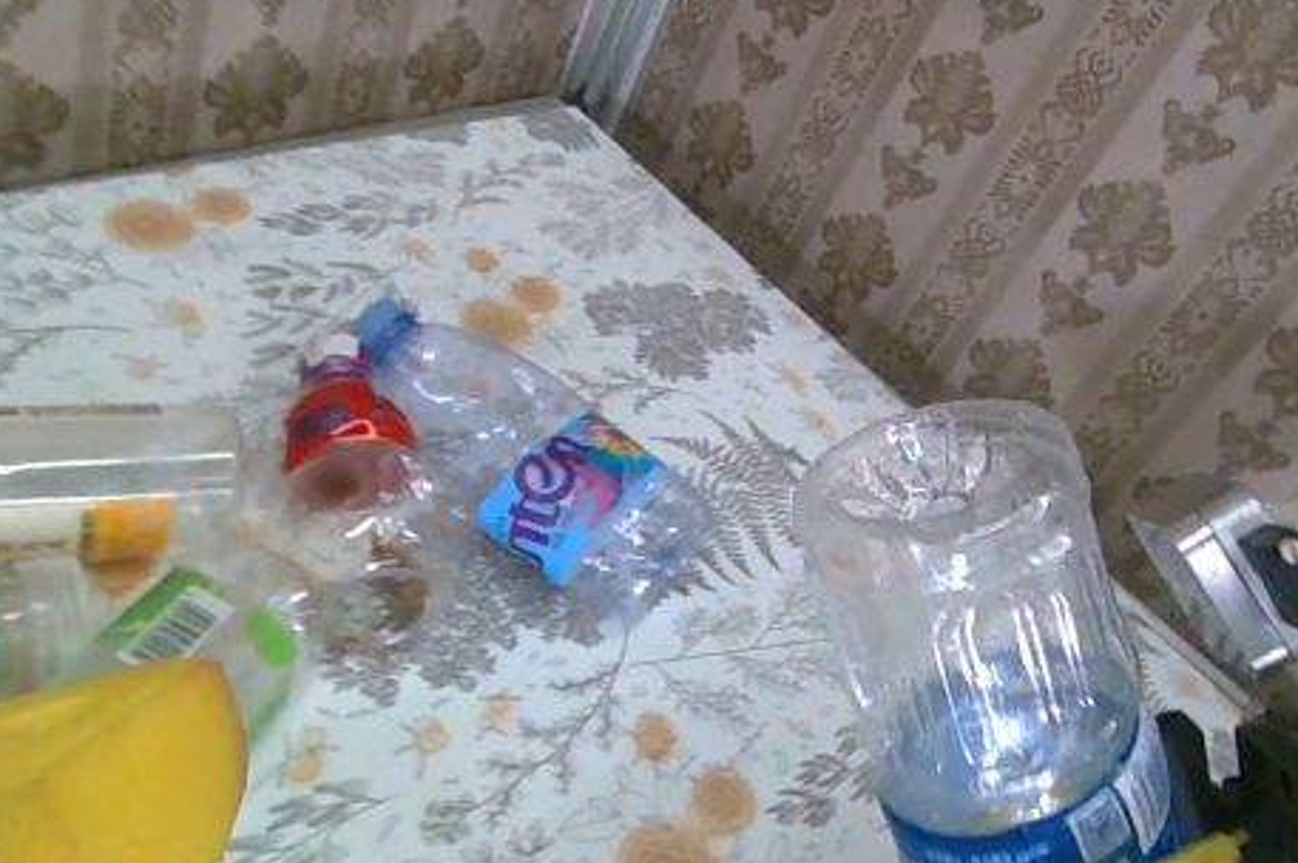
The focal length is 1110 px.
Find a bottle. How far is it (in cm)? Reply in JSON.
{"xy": [944, 523], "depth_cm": 22.3}
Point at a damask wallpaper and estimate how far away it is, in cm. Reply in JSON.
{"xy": [1165, 35], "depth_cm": 64.2}
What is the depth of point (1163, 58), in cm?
64.7
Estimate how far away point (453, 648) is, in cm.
45.8
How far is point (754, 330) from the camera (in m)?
0.716
